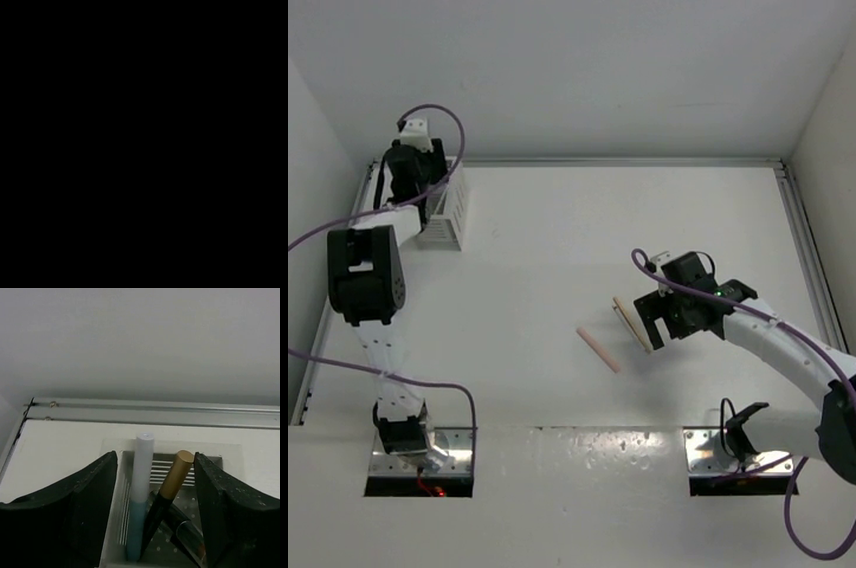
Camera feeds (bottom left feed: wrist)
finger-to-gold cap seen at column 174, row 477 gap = 2 cm.
